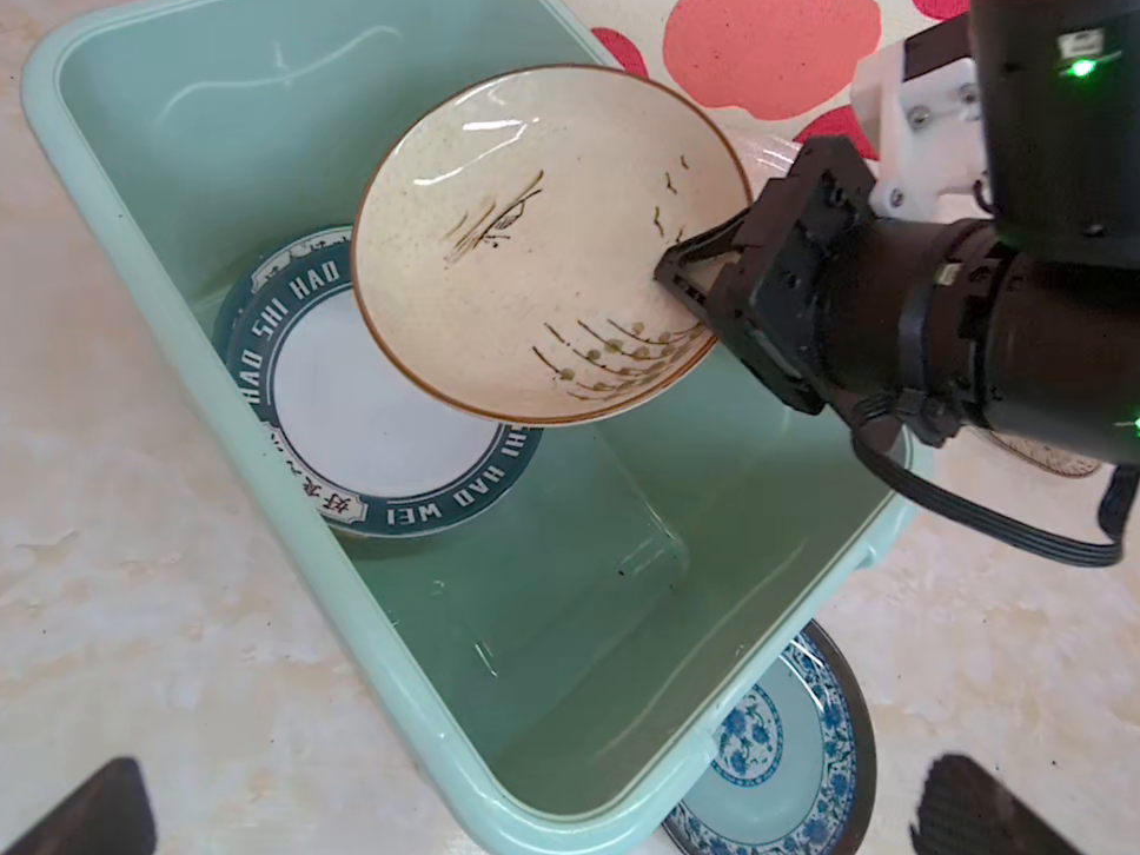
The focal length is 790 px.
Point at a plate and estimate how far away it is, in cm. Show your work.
Position in the image: (536, 196)
Edges: (502, 420), (588, 66)
Size in the image = sqrt((588 - 502)^2 + (420 - 66)^2) = 364 px
Real size ≈ 16.0 cm
Distance from the camera = focal length * real size / size in the image = 790 * 16.0 / 364 = 34.7 cm
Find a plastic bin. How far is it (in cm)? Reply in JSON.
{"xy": [559, 637], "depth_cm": 45.6}
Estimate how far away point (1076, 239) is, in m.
0.18
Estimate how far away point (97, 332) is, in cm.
46.8
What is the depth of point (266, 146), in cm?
44.3
